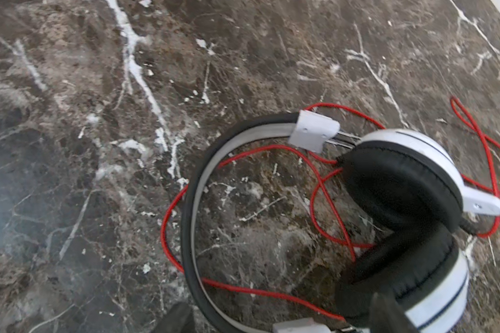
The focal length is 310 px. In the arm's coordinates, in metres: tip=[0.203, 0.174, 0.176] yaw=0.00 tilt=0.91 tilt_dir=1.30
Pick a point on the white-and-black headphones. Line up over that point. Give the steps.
White-and-black headphones: at (403, 194)
Going straight down, the gripper lands at: (208, 290)
Offset right in the picture ~ 0.135 m
Offset up in the picture ~ 0.064 m
Picture right, in the arm's axes = (cos(yaw), sin(yaw)) = (cos(0.00), sin(0.00)) = (1.000, 0.000)
Picture up, in the arm's axes = (-sin(yaw), cos(yaw)) = (0.000, 1.000)
Move = offset right * picture right + offset up * picture up = 0.135 * (1.000, 0.000) + 0.064 * (0.000, 1.000) = (0.135, 0.064) m
New position = tip + move = (0.203, 0.174) + (0.135, 0.064) = (0.338, 0.238) m
Distance to move = sqrt(0.135**2 + 0.064**2) = 0.149 m
Lined up before the move (within 0.02 m)? 0.149 >= 0.02, so no
